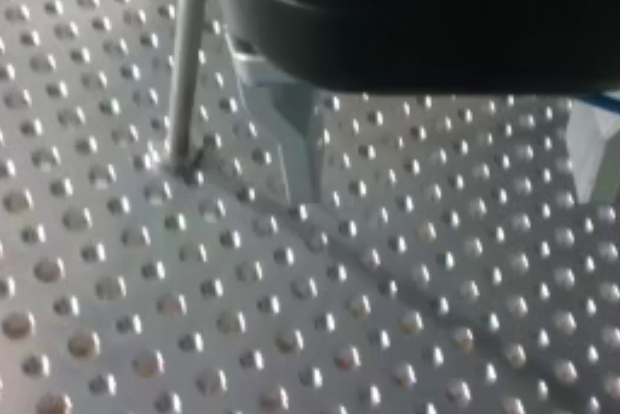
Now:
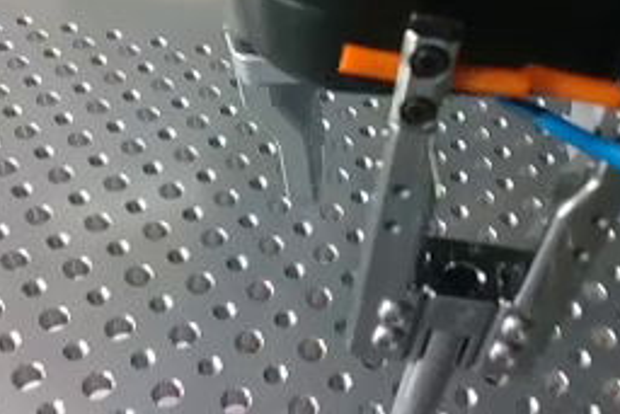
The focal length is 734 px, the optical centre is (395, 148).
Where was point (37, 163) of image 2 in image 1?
out of view
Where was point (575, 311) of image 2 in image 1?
hidden
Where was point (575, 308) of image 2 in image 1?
hidden
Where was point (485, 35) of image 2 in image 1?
on the gripper
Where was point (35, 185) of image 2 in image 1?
out of view
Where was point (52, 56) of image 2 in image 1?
out of view
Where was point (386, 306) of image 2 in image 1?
out of view
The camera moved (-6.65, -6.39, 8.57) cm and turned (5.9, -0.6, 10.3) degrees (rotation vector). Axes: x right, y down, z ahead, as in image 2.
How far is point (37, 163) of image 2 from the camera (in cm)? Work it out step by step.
Same point in image 1: out of view, so can't triangulate
Depth by eye ~ 27.3 cm
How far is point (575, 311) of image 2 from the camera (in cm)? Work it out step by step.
Same point in image 1: hidden, so can't triangulate
Depth by eye ~ 26.7 cm
